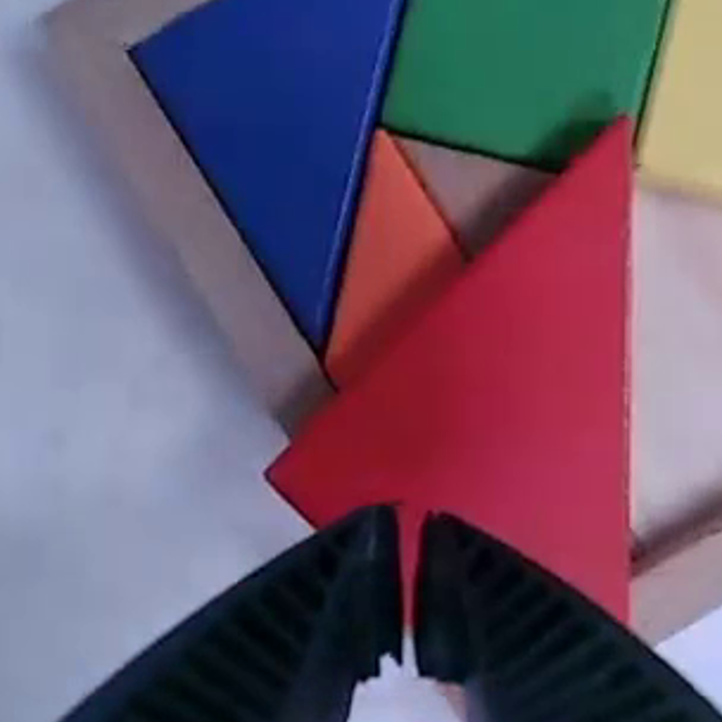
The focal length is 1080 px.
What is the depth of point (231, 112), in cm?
15.2
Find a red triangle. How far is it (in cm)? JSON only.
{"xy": [488, 416], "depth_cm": 14.9}
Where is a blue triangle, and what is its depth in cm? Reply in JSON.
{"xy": [267, 77], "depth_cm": 15.2}
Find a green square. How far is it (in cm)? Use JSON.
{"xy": [535, 10], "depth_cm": 15.4}
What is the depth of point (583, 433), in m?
0.15
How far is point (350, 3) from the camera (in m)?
0.15
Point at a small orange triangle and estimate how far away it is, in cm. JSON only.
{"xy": [404, 255], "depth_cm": 15.3}
